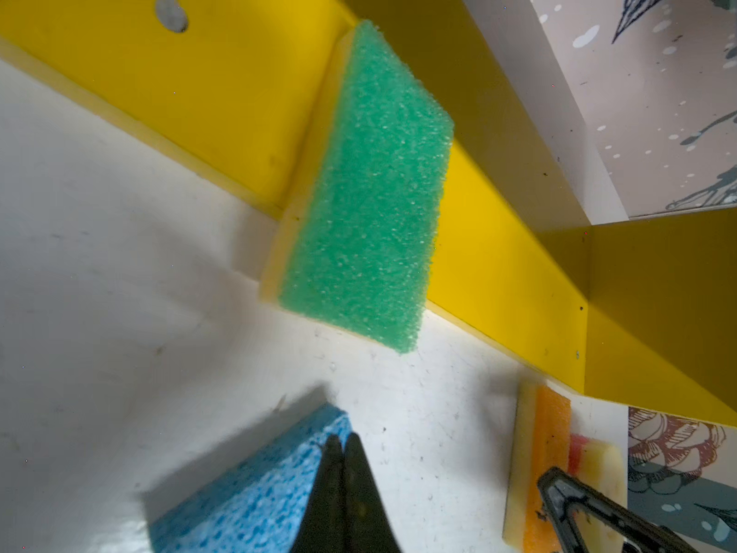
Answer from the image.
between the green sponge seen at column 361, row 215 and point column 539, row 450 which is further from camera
point column 539, row 450
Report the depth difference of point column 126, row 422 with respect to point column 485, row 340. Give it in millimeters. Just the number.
-153
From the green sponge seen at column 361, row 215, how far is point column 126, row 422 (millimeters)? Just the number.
103
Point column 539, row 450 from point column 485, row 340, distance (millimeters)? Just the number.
99
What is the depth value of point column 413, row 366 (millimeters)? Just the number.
190
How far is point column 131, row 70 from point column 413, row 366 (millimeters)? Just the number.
179
